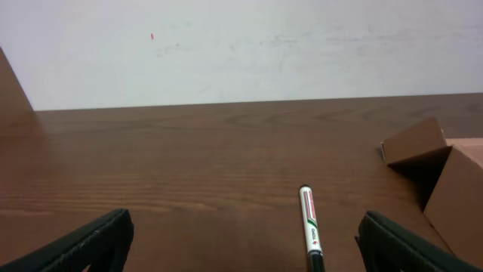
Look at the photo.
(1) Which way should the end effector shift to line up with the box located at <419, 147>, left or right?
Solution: Right
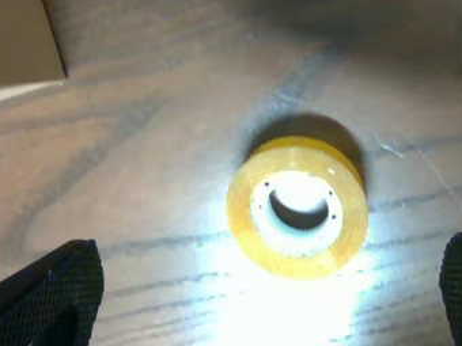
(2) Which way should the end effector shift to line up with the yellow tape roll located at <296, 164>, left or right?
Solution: Right
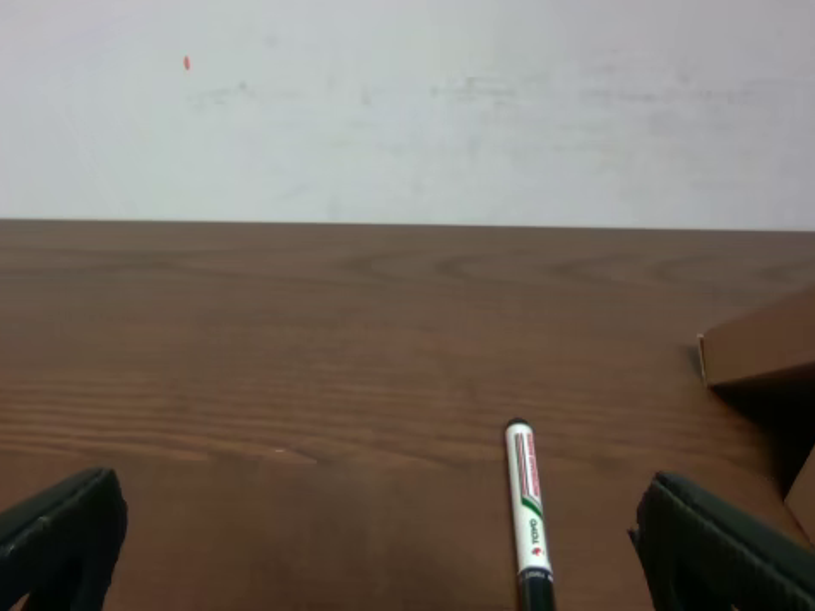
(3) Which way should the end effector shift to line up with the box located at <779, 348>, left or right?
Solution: Right
